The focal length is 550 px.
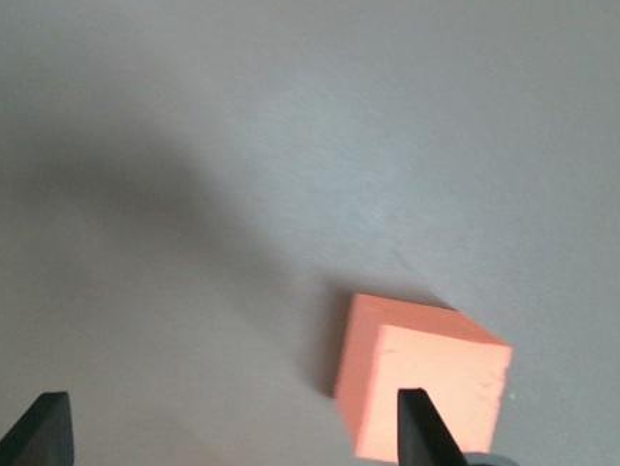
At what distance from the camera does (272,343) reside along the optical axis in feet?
0.98

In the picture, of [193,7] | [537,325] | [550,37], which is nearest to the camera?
[193,7]

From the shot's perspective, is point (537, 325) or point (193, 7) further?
point (537, 325)

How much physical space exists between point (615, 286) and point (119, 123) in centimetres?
28.2

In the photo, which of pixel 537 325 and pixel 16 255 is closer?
pixel 16 255

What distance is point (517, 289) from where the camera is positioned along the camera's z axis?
12.26 inches

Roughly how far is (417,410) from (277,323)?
0.540ft

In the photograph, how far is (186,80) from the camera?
0.27 metres

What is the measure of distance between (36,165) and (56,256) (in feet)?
0.16

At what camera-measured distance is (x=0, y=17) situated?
0.839ft

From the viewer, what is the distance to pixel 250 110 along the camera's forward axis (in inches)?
10.97

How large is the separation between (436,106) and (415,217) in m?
0.06

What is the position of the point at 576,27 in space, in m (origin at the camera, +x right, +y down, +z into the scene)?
(0.141, -0.109, 0.294)

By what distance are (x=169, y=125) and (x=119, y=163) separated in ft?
0.11

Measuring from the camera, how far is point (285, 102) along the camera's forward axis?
28.0 cm

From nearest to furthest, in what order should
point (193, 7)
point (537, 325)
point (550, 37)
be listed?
point (193, 7), point (550, 37), point (537, 325)

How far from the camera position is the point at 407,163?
0.962 ft

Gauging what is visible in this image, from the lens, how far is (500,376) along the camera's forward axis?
0.25 m

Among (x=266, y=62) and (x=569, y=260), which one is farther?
(x=569, y=260)

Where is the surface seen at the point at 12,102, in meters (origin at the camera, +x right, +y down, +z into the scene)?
(-0.149, -0.065, 0.263)

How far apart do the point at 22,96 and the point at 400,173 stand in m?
0.20

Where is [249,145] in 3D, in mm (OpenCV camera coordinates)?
(-31, -45, 281)

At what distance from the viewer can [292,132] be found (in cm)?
28.3
